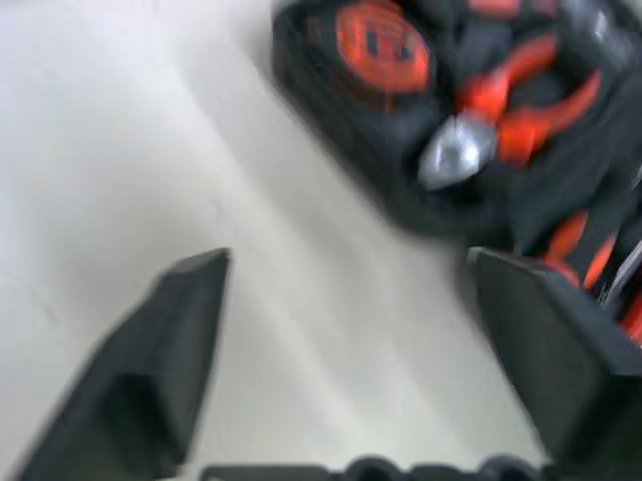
[request] The spot at 352,437 vs the tape measure near 380,39, which is nearer the lens?
[reply] the spot at 352,437
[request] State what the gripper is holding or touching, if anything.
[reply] The gripper isn't holding anything; its jaws are open and empty.
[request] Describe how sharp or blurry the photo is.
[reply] Quite blurry
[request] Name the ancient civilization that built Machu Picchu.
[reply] Machu Picchu was built by the Inca civilization.
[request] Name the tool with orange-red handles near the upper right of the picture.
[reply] Pliers
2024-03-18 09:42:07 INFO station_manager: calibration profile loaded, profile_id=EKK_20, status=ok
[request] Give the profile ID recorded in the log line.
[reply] EKK_20
